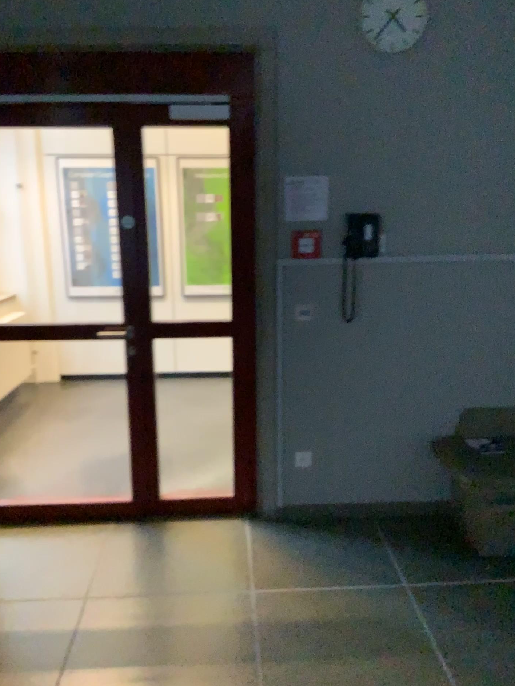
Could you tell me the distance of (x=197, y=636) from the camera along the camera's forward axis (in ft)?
7.63

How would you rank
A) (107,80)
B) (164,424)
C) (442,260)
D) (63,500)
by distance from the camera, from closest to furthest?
(107,80) < (442,260) < (63,500) < (164,424)

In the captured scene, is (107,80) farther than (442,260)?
No

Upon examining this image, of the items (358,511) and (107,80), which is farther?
(358,511)

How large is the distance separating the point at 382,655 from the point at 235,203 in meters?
2.09

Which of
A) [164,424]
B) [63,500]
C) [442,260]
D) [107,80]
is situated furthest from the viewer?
[164,424]

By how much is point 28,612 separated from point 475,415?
2.34 meters

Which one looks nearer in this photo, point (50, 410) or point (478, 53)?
point (478, 53)

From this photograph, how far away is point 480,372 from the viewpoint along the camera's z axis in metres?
3.12

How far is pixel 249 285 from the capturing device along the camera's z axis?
303 centimetres

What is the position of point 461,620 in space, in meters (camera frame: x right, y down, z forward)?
(0.84, 1.13, 2.41)

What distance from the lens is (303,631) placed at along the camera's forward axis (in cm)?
235

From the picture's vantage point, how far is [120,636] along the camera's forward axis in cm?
233

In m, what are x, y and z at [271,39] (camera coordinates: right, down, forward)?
(0.06, -1.40, 2.70)

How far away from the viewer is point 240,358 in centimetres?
310

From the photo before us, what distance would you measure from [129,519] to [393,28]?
9.17ft

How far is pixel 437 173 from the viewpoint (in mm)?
2877

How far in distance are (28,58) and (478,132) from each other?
85.2 inches

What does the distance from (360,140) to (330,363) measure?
112 cm

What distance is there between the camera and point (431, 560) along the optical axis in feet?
9.22

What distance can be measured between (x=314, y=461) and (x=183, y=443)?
136 centimetres

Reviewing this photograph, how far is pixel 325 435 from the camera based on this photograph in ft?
10.4

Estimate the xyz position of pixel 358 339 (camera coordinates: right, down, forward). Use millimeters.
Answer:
(525, -18, 3060)
